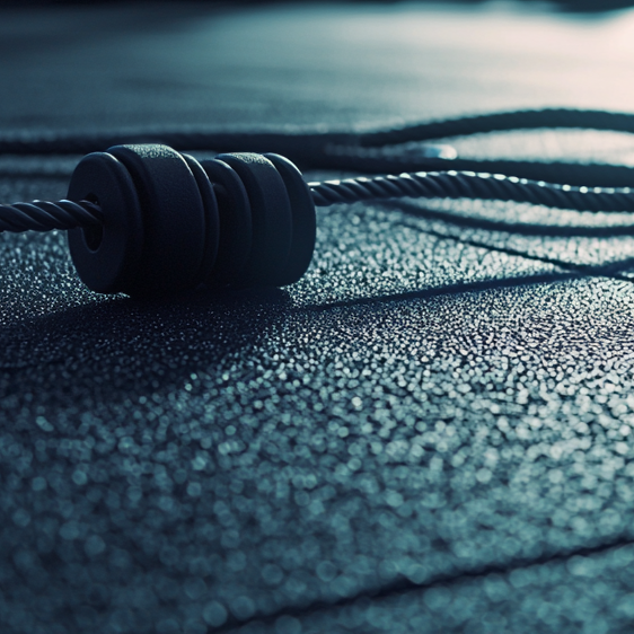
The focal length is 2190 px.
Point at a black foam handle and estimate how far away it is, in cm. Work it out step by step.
Position in the image: (192, 222)
Edges: (70, 231), (316, 222)
Span in pixels = √((316 - 70)² + (231 - 222)²) = 246 px
True span ≈ 10.8 cm
Distance = focal length × true span / span in pixels = 2190 × 10.8 / 246 = 96.1 cm
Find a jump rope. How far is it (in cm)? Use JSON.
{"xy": [240, 192], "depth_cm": 96.5}
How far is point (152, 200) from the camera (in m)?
0.943
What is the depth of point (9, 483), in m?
0.764
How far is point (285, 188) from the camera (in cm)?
97.7
